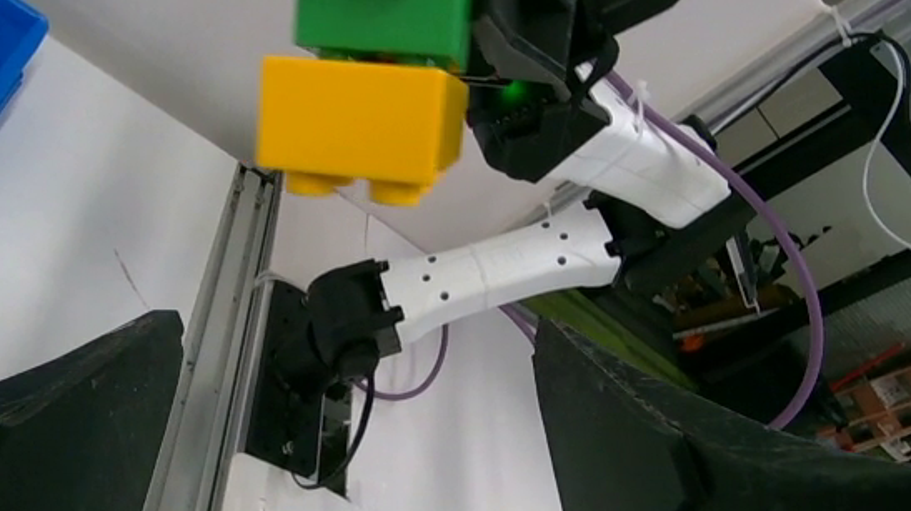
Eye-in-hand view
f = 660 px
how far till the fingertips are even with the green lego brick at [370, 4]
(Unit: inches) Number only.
1.1
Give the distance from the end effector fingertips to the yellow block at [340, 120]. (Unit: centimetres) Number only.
5.7
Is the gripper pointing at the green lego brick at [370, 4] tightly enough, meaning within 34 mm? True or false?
False.
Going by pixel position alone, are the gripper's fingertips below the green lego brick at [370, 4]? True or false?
True.
